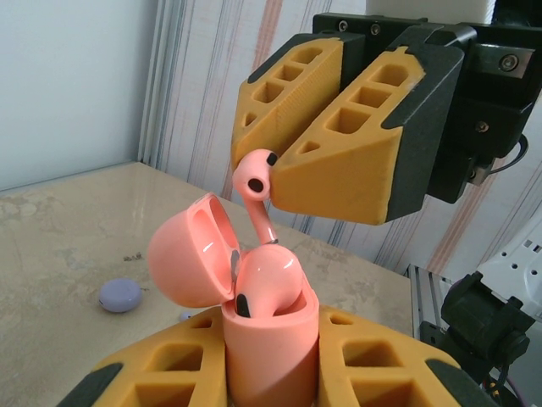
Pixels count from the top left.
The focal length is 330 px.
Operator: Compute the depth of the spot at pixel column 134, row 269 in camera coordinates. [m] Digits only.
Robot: 0.487
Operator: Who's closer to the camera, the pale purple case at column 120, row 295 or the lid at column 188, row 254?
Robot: lid
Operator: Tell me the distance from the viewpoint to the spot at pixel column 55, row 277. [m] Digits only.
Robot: 0.430
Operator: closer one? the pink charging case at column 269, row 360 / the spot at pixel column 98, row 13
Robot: pink charging case at column 269, row 360
